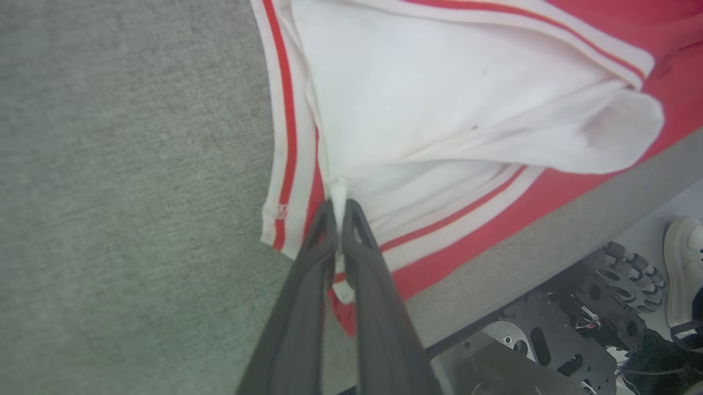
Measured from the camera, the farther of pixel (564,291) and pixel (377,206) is pixel (564,291).
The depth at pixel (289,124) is 10 centimeters.
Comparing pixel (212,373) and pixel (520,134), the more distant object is pixel (520,134).
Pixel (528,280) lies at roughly 14 centimeters from the camera.
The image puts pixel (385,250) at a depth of 11 centimeters.
